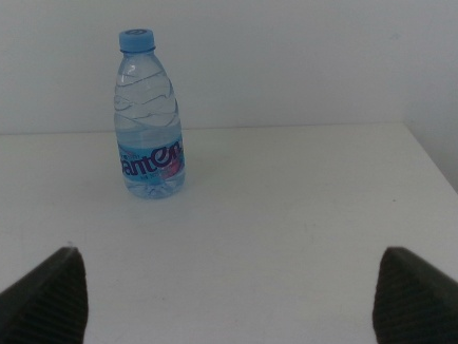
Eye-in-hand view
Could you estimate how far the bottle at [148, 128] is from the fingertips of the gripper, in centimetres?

35.1 cm

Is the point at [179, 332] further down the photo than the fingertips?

yes

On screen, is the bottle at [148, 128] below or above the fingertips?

above

